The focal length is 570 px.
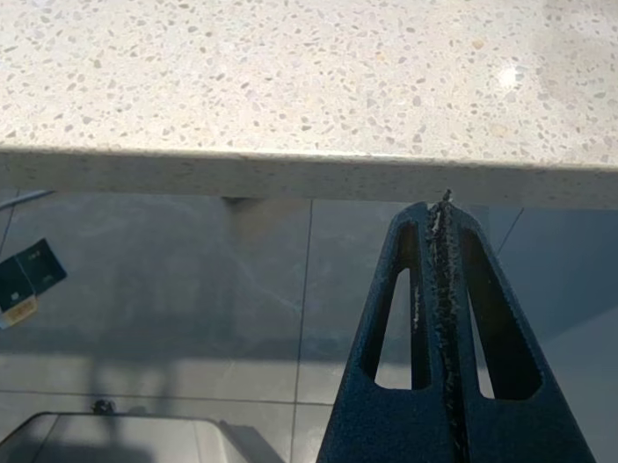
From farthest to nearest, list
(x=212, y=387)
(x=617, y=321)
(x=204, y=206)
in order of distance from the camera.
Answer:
(x=204, y=206) > (x=212, y=387) > (x=617, y=321)

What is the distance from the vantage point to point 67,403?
1001 millimetres

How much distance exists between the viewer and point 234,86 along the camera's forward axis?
0.797 feet

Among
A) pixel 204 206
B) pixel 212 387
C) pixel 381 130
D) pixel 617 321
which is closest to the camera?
pixel 381 130

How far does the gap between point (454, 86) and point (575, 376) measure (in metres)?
0.43

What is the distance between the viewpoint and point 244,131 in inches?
9.28

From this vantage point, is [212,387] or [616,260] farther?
[212,387]

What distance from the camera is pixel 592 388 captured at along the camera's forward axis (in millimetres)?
507

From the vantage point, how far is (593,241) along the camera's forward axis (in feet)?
1.68

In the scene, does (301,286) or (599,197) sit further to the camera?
(301,286)

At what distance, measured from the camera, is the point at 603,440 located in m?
0.48

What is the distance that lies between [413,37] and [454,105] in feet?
0.13

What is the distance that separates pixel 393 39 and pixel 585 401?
436 mm

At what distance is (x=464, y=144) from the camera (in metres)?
0.23

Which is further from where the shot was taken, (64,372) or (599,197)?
(64,372)

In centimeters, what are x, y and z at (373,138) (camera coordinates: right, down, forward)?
(2.7, -3.8, 23.1)

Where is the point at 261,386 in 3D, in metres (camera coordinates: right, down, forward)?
(-0.079, 0.265, 0.984)

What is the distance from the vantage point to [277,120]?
0.24 meters

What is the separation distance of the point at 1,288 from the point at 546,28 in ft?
3.51

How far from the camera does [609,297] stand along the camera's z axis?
1.559ft

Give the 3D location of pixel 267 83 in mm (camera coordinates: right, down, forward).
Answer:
(-16, -62, 243)

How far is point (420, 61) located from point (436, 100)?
20mm

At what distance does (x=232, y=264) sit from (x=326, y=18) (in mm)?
843
